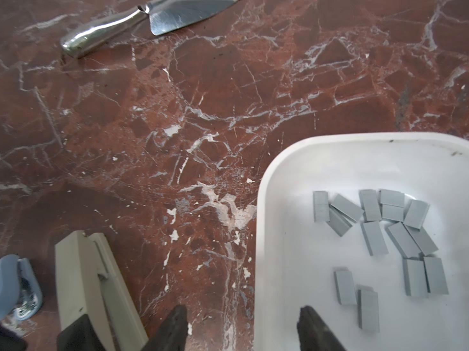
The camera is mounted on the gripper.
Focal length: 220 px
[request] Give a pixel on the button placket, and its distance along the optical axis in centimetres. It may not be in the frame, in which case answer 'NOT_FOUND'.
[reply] NOT_FOUND
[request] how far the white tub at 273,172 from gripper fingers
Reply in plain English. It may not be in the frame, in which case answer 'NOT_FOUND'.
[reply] Distance from the claw tips to the white tub at 273,172 is estimated at 9.3 cm.
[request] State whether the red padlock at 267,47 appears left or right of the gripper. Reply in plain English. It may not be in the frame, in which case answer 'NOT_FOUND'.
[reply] NOT_FOUND
